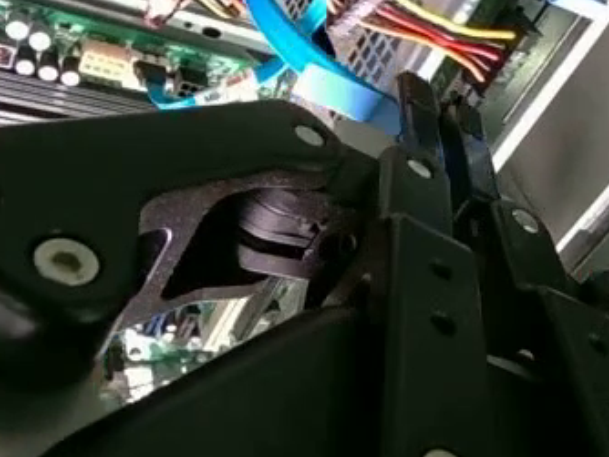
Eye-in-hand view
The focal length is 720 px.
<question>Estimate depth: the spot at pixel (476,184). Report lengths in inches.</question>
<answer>5.4</answer>
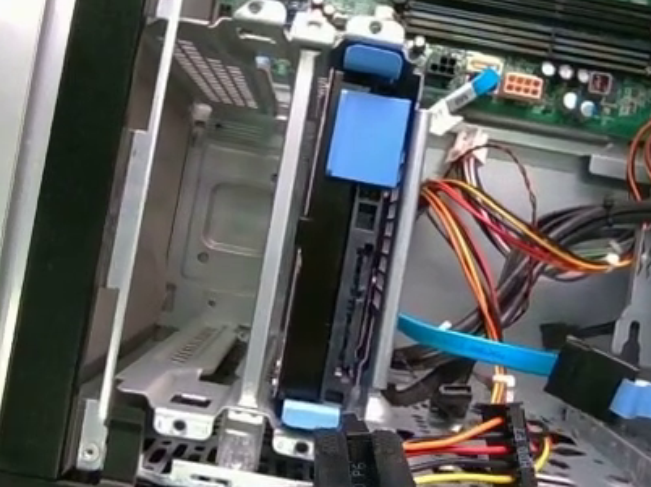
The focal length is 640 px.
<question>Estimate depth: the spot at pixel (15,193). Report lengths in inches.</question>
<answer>13.9</answer>
